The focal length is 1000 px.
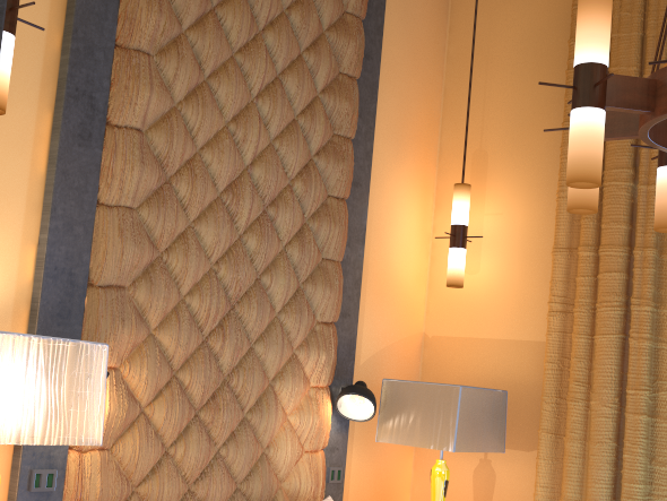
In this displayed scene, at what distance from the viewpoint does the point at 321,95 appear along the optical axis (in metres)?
4.61

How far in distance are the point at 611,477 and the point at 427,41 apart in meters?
2.46

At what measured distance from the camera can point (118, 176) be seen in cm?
357

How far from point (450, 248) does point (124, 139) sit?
2.11m

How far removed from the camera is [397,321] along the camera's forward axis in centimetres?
524

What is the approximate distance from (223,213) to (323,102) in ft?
2.92

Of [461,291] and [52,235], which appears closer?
[52,235]

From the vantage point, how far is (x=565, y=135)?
4947 mm

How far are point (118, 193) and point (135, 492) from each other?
1.11m

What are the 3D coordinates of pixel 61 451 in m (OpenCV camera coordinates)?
(-0.94, 0.70, 3.39)

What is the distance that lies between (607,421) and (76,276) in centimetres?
250

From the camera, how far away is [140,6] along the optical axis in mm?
3660

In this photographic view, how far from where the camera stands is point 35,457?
3304 millimetres

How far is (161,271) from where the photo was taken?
3740 mm

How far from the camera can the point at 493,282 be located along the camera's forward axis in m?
5.27

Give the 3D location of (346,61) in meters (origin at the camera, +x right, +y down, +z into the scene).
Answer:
(0.06, -0.88, 4.74)

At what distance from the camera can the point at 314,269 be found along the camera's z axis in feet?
15.0

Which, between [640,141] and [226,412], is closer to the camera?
[226,412]

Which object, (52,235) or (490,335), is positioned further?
(490,335)

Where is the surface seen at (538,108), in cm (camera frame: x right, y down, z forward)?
(105, -73, 528)

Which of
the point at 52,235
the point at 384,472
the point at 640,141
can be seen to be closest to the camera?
the point at 52,235

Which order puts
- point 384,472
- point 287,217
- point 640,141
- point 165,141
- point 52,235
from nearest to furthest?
point 52,235
point 165,141
point 287,217
point 640,141
point 384,472

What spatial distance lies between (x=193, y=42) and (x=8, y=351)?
173 cm
